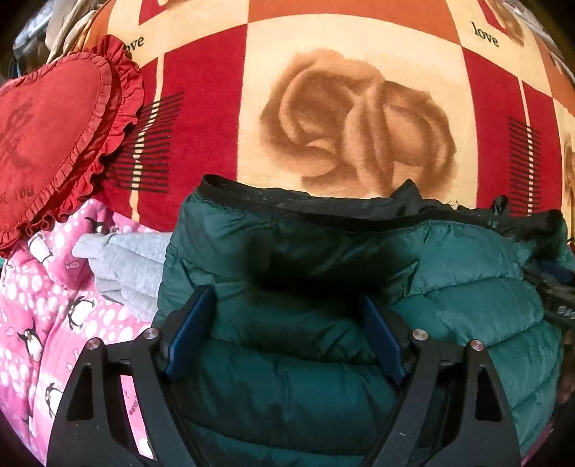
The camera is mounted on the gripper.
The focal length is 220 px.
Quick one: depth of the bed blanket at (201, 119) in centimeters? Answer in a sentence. The bed blanket at (201, 119) appears at a camera distance of 20.5 centimetres.
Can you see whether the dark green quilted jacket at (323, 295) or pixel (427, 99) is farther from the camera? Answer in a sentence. Comparing the dark green quilted jacket at (323, 295) with pixel (427, 99), the object at greater depth is pixel (427, 99).
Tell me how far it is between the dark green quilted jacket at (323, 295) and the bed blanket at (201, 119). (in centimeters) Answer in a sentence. The straight-line distance between the dark green quilted jacket at (323, 295) and the bed blanket at (201, 119) is 21.3 centimetres.
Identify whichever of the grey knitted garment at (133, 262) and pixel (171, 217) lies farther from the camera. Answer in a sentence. Of the pair the grey knitted garment at (133, 262) and pixel (171, 217), the one farther out is pixel (171, 217).
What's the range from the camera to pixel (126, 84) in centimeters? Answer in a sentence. Pixel (126, 84) is at a depth of 21.4 centimetres.
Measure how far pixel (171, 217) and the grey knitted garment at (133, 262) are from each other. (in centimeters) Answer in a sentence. Between pixel (171, 217) and the grey knitted garment at (133, 262), the distance is 8.0 centimetres.
